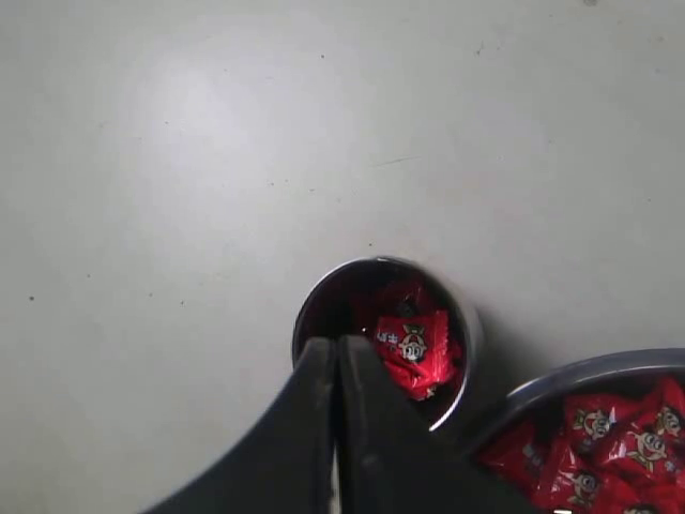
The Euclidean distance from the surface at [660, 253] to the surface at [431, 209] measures 10.4 centimeters.
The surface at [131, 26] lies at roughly 34.4 centimeters from the camera.
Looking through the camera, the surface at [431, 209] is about 26.9 centimeters away.
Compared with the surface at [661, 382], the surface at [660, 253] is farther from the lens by 3.4 centimeters.
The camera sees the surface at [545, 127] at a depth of 26.2 centimeters.
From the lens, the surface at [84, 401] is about 30.2 centimeters away.
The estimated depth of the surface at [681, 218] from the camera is 23.9 centimeters.
